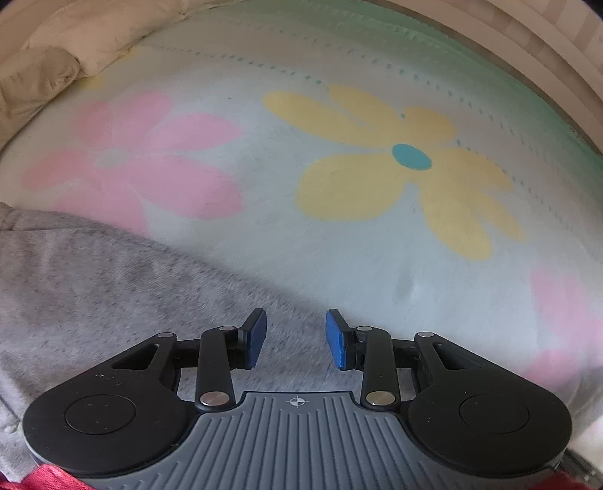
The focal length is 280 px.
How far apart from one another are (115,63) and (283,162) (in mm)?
401

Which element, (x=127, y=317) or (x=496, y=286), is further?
(x=496, y=286)

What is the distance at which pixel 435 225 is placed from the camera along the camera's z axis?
26.7cm

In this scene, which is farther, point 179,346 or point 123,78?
point 123,78

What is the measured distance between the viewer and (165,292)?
0.191 m

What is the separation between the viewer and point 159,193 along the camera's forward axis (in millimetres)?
236

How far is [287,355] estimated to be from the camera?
0.599 ft

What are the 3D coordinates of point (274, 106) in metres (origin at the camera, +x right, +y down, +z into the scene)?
(-0.033, -0.183, 0.308)

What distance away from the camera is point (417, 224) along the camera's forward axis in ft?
0.864

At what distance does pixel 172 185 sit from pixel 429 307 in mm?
259

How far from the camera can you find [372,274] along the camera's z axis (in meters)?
0.233

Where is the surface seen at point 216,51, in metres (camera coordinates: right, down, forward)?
(-0.140, -0.343, 0.364)

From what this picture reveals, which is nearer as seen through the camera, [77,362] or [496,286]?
[77,362]

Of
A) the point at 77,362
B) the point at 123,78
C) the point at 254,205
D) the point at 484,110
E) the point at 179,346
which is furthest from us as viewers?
the point at 484,110

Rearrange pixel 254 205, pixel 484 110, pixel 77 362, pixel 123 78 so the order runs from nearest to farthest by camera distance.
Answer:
pixel 77 362 < pixel 254 205 < pixel 123 78 < pixel 484 110

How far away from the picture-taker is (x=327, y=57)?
392mm

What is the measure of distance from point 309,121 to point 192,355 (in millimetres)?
292

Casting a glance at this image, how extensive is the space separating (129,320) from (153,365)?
13.9 centimetres

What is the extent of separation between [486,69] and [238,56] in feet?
2.269

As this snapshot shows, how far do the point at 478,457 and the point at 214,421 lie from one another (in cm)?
5.8

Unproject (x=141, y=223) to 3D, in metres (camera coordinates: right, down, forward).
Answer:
(-0.141, -0.030, 0.220)

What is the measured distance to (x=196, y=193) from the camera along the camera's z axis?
9.49 inches

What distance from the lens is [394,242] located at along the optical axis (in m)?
0.250
